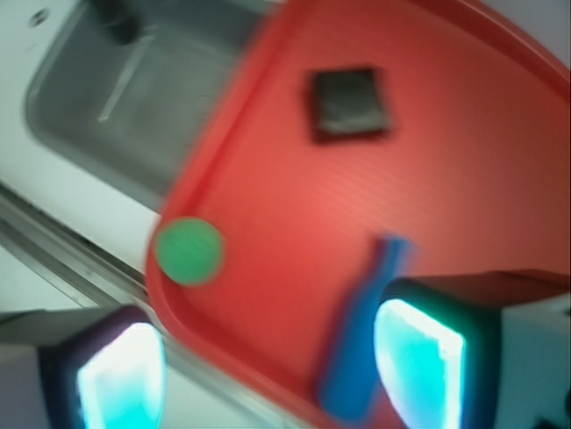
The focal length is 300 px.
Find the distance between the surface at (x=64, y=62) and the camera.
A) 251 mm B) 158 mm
A)
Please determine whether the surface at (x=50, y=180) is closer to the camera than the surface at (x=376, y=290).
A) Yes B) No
B)
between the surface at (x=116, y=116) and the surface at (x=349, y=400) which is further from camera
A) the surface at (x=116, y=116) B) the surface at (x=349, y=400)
A)
